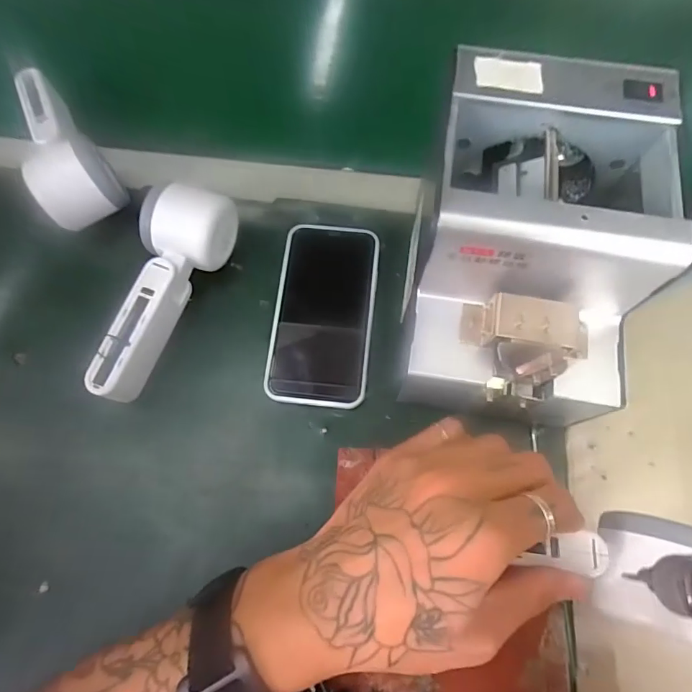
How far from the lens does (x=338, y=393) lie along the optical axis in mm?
342

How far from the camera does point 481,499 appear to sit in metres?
0.209

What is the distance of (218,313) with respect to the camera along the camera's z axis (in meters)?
0.366

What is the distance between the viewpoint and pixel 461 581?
0.192 m

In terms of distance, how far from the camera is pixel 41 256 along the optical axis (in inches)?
14.70

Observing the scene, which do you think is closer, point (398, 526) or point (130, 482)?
point (398, 526)

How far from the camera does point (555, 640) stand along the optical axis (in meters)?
0.254

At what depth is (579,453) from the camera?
33.2 cm

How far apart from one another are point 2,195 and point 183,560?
0.340m

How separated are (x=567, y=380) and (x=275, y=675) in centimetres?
20.9

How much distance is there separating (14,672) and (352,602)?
24.3 centimetres

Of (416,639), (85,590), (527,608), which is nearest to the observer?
(416,639)

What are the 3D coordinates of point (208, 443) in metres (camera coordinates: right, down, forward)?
(-0.100, 0.071, 0.336)

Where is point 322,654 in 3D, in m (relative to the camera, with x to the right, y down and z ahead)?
(-0.010, 0.133, 0.200)

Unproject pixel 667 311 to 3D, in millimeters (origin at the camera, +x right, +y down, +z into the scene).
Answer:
(249, -27, 359)

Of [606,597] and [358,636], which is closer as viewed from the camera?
[358,636]

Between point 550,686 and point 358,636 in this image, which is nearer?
point 358,636

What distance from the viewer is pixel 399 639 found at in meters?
0.194

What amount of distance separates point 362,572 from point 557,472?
0.187m

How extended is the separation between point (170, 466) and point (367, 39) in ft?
4.708

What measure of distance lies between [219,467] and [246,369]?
0.237ft

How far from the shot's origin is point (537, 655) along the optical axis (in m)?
0.252

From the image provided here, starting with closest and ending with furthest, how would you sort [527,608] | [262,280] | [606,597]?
[527,608]
[606,597]
[262,280]
